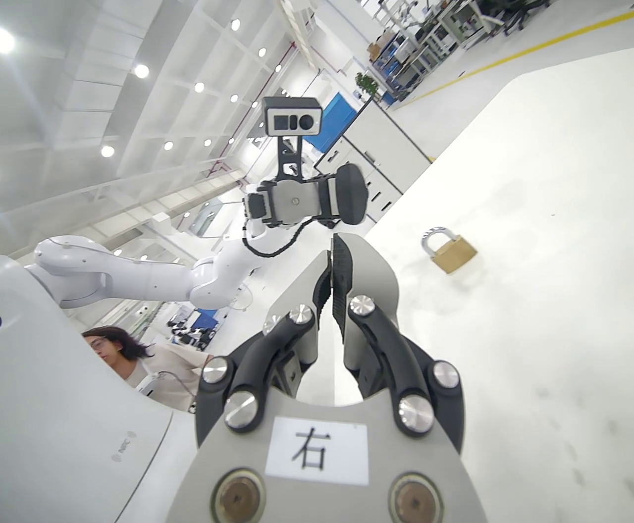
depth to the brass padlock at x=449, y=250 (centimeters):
28.3
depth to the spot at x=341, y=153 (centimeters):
214.0
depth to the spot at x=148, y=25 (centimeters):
263.3
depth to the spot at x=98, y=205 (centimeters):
389.3
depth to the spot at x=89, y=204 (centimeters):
372.5
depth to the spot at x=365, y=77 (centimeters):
517.9
